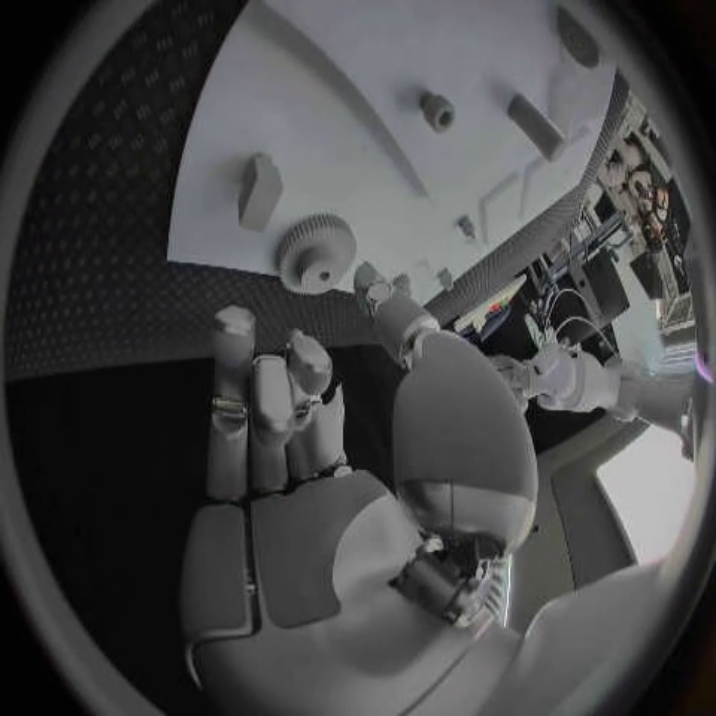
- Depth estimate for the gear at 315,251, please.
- roughly 12.2cm
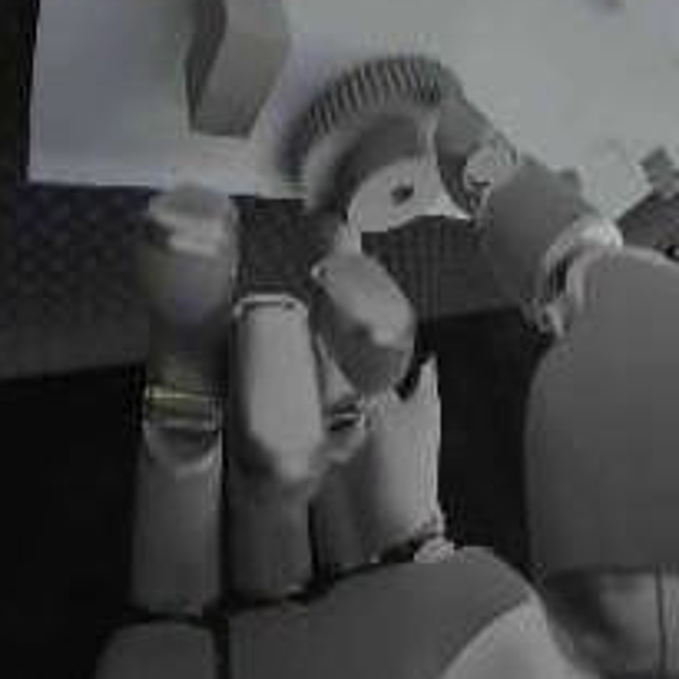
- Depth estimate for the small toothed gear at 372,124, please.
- roughly 11.5cm
